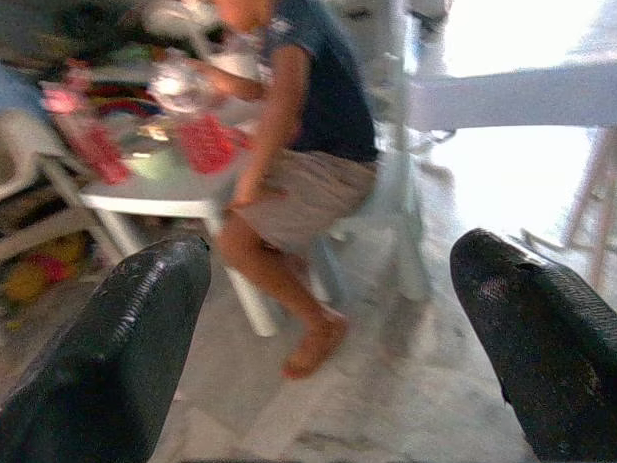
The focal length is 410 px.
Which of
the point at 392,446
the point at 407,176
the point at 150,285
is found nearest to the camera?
the point at 150,285

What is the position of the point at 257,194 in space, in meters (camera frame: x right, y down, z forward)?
(-0.112, -0.080, 0.890)

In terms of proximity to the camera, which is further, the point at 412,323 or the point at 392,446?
the point at 412,323

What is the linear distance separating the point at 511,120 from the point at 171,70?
2.659 feet

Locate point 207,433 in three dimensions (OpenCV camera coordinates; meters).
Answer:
(-0.239, 0.479, 0.957)

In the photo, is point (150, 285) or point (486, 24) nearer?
point (150, 285)

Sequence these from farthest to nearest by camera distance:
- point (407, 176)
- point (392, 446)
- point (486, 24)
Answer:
point (407, 176), point (392, 446), point (486, 24)

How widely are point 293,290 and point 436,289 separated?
1.315ft

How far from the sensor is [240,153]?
1054 mm

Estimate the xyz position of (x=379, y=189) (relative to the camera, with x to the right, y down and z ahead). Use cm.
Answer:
(18.0, -10.6, 103.7)

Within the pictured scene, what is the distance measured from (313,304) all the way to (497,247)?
3.054ft

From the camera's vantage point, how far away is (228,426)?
3.134 ft

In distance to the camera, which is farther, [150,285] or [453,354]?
[453,354]

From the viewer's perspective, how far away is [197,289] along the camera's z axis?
0.097 metres

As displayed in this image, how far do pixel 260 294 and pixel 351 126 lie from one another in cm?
49.1

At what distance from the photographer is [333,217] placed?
94.1 centimetres

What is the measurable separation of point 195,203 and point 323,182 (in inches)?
11.56

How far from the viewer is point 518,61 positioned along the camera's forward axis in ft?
0.990

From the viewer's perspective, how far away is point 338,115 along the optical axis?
88.5cm

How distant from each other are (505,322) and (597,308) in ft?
0.059

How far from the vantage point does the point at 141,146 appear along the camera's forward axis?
3.582ft

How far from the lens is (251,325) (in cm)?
119.9

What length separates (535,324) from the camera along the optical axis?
7.0 cm
